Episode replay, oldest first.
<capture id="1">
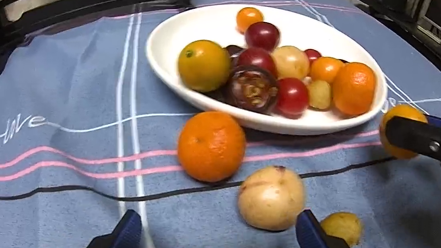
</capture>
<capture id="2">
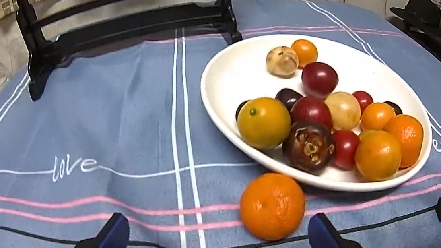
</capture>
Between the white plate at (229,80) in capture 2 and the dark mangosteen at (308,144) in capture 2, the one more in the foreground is the dark mangosteen.
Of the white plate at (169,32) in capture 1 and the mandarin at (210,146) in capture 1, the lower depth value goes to the mandarin.
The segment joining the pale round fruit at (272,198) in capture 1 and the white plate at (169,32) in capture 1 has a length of twenty-two centimetres.
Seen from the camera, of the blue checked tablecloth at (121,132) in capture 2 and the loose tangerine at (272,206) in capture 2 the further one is the blue checked tablecloth.
